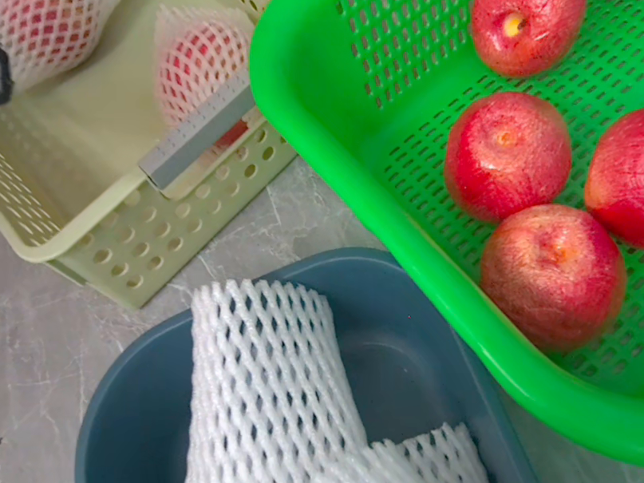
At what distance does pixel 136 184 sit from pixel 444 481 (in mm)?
184

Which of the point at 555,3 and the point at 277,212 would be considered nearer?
the point at 555,3

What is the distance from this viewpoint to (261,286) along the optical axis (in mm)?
228

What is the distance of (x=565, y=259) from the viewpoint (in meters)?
0.216

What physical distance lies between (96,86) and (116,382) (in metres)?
0.278

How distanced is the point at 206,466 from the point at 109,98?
0.311 metres

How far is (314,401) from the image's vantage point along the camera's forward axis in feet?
0.680

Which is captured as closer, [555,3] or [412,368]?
[412,368]

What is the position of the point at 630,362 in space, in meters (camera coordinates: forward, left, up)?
(0.236, -0.142, -0.052)

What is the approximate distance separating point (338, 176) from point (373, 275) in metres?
0.050

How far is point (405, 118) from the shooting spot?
33.7cm

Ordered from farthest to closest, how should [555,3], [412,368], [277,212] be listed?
[277,212]
[555,3]
[412,368]

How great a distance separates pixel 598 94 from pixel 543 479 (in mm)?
205

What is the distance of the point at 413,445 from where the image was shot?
0.215 metres

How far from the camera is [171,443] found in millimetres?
257

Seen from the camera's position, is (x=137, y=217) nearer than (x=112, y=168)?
Yes

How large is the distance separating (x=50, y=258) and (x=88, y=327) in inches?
3.67

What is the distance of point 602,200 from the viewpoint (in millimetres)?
238

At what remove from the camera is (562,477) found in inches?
8.93

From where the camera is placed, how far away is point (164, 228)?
0.994 ft

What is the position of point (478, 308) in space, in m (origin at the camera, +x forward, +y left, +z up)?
(0.173, -0.051, -0.021)

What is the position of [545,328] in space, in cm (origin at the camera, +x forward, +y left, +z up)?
(21.8, -9.4, -3.4)

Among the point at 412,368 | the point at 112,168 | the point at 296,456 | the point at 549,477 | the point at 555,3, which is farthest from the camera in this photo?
the point at 112,168
